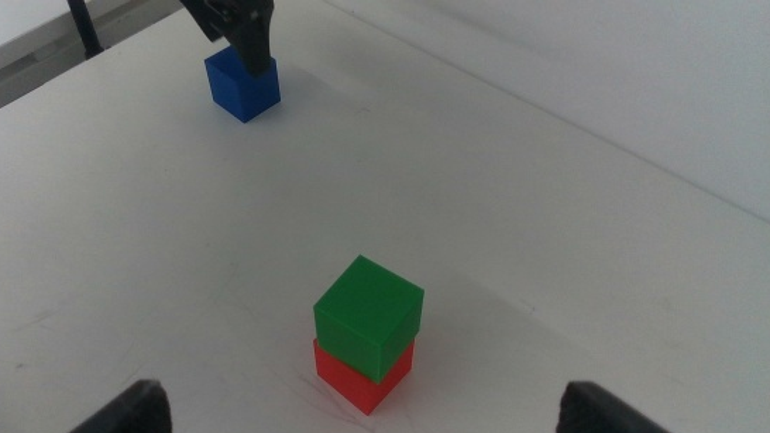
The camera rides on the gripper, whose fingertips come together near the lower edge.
**does the gripper need to shift left to line up with the green cube at x=367, y=313
Return a boolean.**
False

**If the end effector travels 20 cm straight along where it's pointed, does it stop short of the red cube at x=363, y=373? Return a boolean.**
True

**How far forward until the jaws are level with the green cube at x=367, y=313? Answer in a sentence.**
Moving straight along its axis, the tool tip reaches the level of the green cube at x=367, y=313 after 24.6 cm.

